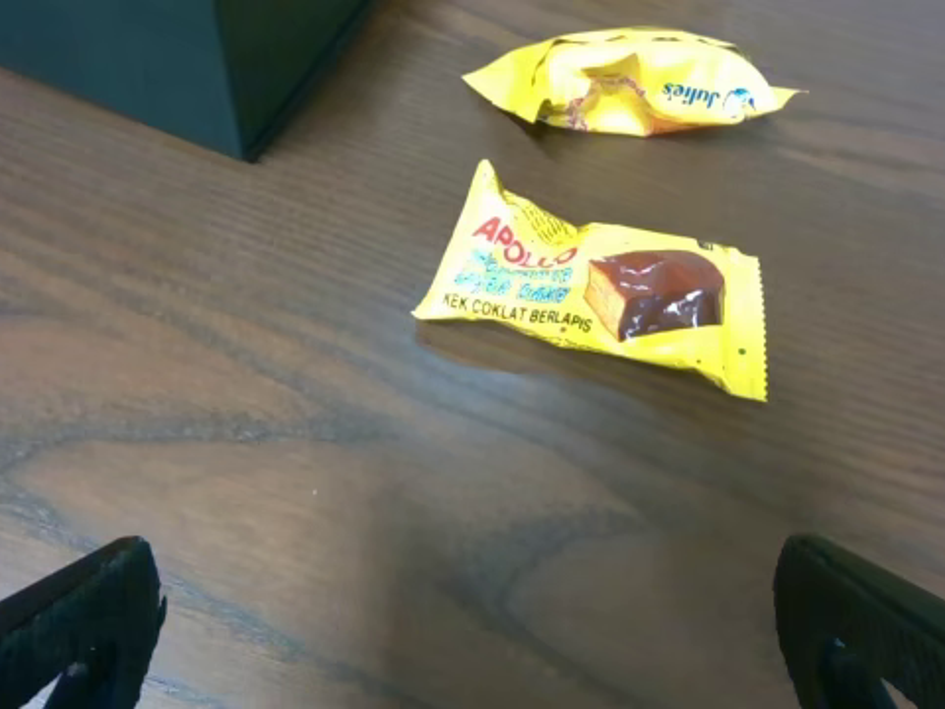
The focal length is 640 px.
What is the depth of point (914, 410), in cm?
22.0
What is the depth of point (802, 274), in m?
0.241
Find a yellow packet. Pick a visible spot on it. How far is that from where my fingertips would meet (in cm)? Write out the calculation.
Where the fingertips would meet: pixel (455, 586), depth ~ 9.5 cm
Yellow packet: pixel (634, 294), depth ~ 19.5 cm
Forward = object depth - fingertip depth = 19.5 - 9.5 = 10.0 cm
Right of the fingertips ~ 5.4 cm
Down from the fingertips ~ -5.2 cm
Distance = sqrt(forward**2 + right**2 + down**2) = sqrt(10.0**2 + 5.4**2 + (-5.2)**2) = 12.5 cm
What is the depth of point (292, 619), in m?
0.163
